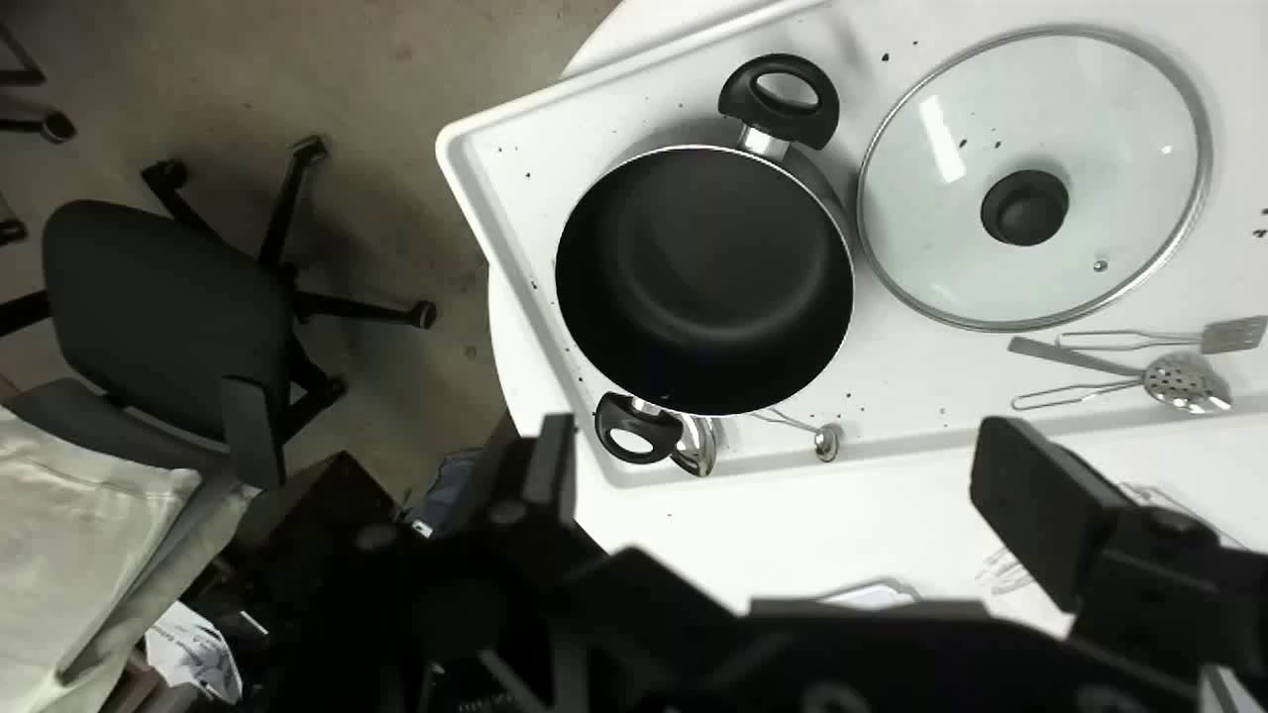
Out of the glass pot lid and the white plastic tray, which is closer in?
the glass pot lid
